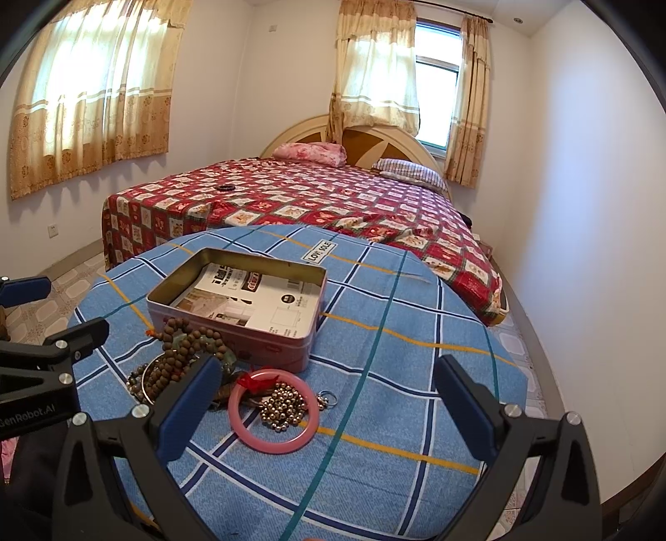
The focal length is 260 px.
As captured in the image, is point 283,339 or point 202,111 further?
point 202,111

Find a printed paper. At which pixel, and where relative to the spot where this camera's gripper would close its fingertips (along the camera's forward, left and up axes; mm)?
(258, 300), offset (224, 96, 13)

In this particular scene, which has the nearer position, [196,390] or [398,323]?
[196,390]

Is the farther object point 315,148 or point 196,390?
point 315,148

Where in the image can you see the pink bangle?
(237,425)

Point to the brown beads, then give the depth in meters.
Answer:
(183, 354), 0.193 meters

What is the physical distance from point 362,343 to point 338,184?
1.162m

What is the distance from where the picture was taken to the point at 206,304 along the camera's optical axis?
0.326 metres

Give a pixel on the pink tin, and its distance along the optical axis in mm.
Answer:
(233,329), 238 mm

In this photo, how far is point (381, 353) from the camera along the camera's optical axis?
11.30 inches

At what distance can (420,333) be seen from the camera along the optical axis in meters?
0.324

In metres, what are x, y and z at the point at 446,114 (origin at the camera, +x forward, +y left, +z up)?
(1.865, -1.178, 1.640)

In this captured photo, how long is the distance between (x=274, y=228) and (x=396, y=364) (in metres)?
0.405

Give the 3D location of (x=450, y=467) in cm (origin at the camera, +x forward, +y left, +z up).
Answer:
(15.8, -10.8, -15.9)

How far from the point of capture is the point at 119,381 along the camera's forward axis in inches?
7.17

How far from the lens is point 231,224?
65.0 cm

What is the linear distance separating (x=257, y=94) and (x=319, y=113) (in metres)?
0.818

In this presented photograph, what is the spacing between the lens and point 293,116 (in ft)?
7.364

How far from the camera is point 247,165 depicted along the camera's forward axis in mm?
1633

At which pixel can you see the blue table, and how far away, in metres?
(416, 395), 0.237 metres

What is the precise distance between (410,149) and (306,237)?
209.4 cm

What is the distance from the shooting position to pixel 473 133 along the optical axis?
5.662 ft
